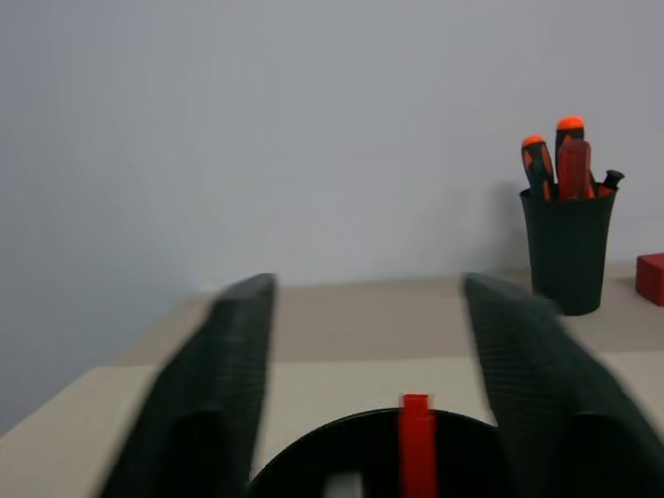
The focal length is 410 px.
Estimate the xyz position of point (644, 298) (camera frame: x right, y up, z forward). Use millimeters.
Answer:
(325, -49, 421)

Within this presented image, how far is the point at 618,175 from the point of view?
1.242 ft

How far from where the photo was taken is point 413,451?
13.8 cm

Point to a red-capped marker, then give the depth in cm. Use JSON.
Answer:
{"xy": [415, 446], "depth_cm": 13.8}

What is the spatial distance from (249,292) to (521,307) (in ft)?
0.172

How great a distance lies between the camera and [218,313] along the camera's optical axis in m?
0.076

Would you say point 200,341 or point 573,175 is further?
point 573,175

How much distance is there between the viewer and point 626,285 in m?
0.447

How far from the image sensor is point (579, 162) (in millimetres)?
360

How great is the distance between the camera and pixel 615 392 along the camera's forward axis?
63 millimetres

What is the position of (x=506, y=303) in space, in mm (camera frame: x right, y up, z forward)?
(33, -10, 78)

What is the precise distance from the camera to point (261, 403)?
82 millimetres

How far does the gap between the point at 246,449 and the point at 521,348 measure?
0.052 meters

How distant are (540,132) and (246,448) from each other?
49.9cm

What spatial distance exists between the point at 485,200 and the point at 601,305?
0.169m

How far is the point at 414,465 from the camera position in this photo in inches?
5.36

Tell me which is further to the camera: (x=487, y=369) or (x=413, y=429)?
(x=413, y=429)
